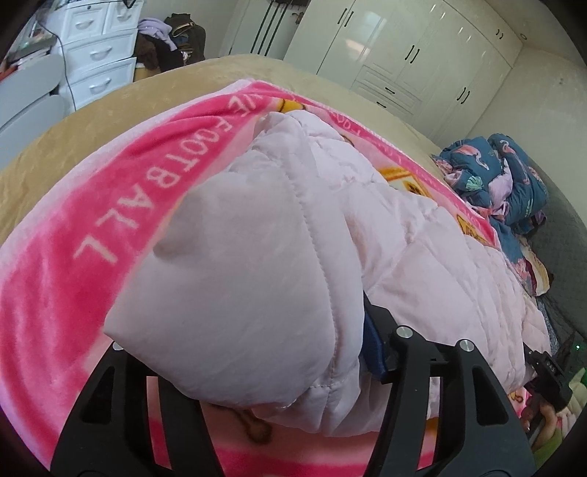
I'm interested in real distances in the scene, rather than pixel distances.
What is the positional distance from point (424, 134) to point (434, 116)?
276 mm

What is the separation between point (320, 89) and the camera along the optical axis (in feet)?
2.990

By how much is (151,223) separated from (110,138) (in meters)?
0.199

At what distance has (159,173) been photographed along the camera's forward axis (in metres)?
0.223

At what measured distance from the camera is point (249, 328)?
0.199 feet

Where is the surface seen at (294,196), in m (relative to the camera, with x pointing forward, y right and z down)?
(0.084, 0.000, -0.014)

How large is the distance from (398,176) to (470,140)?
0.925m

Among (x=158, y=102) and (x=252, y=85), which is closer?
(x=158, y=102)

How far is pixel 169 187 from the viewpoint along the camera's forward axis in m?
0.218

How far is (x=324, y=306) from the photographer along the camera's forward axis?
6.9 centimetres

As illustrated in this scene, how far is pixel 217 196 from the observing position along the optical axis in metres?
0.077

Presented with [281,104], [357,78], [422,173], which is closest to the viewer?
[281,104]

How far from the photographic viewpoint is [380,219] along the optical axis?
0.146 metres

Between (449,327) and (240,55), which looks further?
(240,55)

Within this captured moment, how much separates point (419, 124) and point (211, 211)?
2.901 m

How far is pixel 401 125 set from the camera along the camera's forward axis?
3.991ft

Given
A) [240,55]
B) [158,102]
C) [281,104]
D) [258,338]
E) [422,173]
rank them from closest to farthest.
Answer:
[258,338] < [158,102] < [281,104] < [422,173] < [240,55]

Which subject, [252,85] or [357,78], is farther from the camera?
[357,78]

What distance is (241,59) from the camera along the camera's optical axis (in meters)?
0.845

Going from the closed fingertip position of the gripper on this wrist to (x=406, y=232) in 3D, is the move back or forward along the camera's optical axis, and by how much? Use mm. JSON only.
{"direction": "forward", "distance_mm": 24}

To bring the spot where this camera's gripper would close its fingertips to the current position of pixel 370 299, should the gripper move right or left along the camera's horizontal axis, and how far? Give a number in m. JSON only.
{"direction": "right", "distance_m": 0.043}

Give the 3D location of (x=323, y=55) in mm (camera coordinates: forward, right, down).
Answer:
(1821, 320, -1878)

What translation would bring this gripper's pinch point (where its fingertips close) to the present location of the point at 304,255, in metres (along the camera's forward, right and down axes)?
(-0.057, 0.004, -0.028)

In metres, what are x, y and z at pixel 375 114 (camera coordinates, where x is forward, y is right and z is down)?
(1.065, 0.454, -0.663)

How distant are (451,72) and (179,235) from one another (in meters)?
2.967

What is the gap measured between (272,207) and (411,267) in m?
0.103

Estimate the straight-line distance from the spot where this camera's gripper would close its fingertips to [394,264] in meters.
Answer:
0.066
